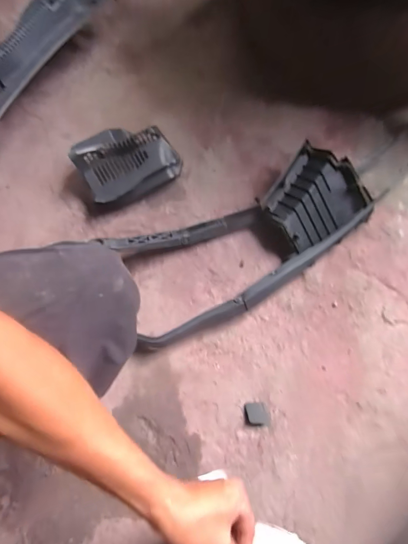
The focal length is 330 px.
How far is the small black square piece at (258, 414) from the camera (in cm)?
57.3
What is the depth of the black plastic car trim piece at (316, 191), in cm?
64.0
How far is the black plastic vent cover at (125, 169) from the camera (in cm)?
67.7
